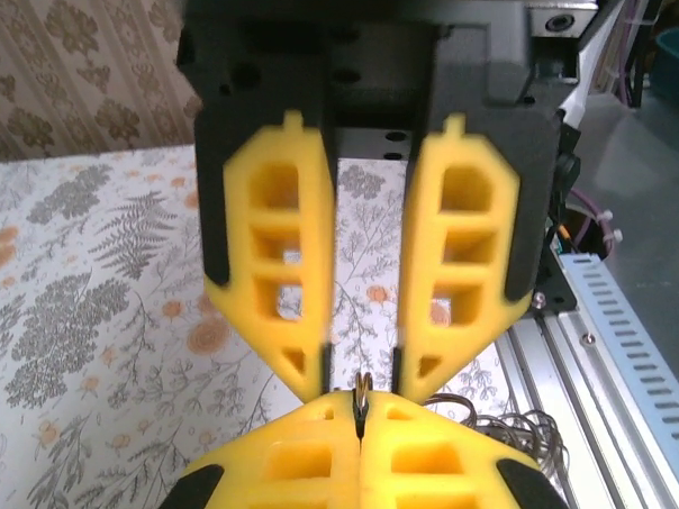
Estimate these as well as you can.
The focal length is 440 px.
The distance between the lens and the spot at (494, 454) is 6.4 centimeters.
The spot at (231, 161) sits 9.1 centimeters from the camera.
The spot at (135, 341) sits 41.1 centimeters from the camera.
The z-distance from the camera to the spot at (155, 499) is 31.1 centimeters.
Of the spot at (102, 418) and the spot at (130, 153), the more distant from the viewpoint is the spot at (130, 153).
